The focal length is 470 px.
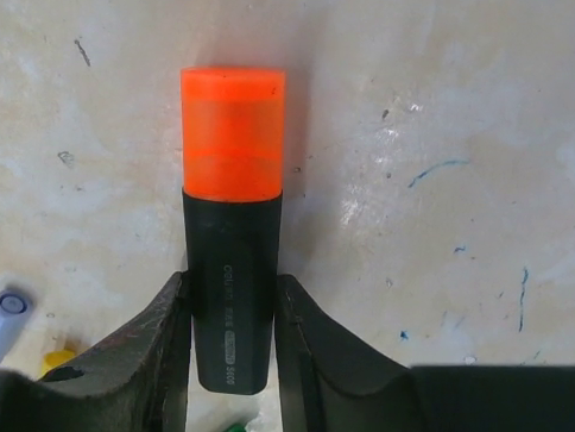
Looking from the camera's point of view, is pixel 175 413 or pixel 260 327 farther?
pixel 260 327

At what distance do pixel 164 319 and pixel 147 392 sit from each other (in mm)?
42

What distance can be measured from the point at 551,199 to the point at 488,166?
23 millimetres

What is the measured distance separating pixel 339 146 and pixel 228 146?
35mm

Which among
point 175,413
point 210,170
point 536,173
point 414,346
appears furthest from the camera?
point 414,346

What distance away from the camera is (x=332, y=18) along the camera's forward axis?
0.120 meters

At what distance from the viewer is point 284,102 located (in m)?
0.120

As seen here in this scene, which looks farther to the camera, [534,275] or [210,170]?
[534,275]

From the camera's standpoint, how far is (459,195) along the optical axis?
141 millimetres

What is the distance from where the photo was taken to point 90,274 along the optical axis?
0.491 feet

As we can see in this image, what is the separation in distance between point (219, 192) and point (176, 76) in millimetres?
35

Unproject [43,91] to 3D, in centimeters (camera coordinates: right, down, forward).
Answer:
(-6.9, -3.5, 12.5)

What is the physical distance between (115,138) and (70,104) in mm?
15

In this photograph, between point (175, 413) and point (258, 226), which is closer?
point (175, 413)

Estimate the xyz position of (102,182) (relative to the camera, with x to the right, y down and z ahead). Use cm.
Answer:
(-5.6, -1.0, 13.7)

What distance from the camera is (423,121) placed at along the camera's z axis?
132mm

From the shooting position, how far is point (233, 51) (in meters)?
0.123

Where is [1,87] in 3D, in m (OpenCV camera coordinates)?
(-0.081, -0.036, 0.124)

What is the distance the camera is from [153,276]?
151 mm

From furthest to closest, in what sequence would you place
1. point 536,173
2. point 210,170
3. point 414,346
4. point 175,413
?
1. point 414,346
2. point 536,173
3. point 210,170
4. point 175,413

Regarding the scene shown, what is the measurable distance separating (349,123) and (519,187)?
0.177 ft

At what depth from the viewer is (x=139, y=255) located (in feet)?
0.482

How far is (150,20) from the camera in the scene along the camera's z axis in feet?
0.390
